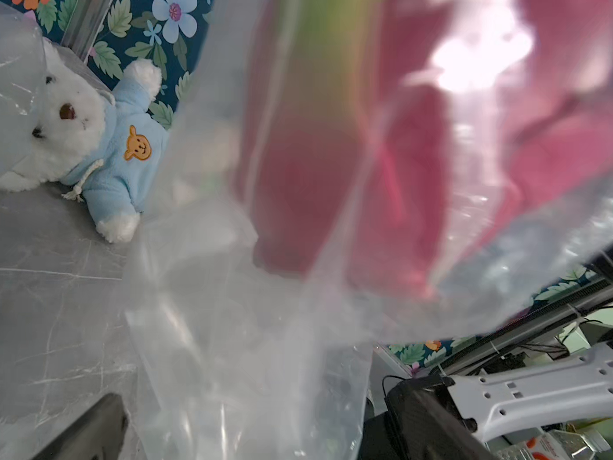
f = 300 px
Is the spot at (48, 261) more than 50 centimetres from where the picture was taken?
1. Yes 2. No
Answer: 2
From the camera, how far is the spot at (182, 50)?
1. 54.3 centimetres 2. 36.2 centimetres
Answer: 1
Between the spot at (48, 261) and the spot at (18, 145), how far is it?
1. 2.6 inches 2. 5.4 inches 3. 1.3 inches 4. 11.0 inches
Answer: 2
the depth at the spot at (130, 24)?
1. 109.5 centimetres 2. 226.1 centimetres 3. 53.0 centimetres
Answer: 3
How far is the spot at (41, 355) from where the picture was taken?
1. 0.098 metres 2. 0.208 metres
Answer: 2
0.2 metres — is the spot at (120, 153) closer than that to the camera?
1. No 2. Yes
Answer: 1
